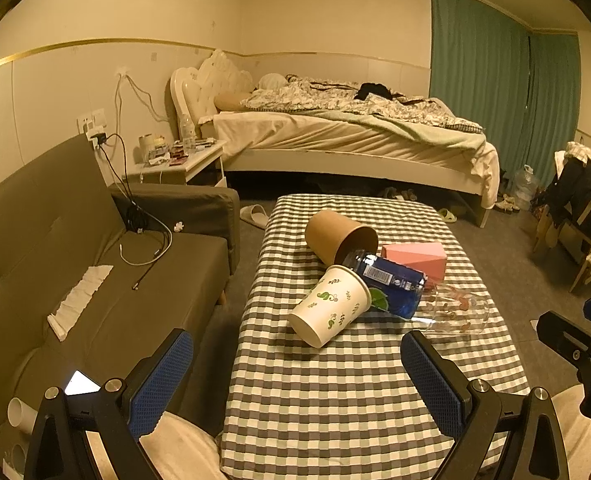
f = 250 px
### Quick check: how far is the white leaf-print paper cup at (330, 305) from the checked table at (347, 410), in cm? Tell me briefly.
Looks like 11.6 cm.

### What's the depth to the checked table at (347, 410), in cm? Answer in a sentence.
The checked table at (347, 410) sits about 21.2 cm away.

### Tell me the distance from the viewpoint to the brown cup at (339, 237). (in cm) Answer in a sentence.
I'd estimate 33.3 cm.

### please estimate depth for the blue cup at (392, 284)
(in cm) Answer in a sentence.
I'd estimate 28.4 cm.

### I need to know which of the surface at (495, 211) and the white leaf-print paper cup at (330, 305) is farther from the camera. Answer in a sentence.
The surface at (495, 211) lies farther out.

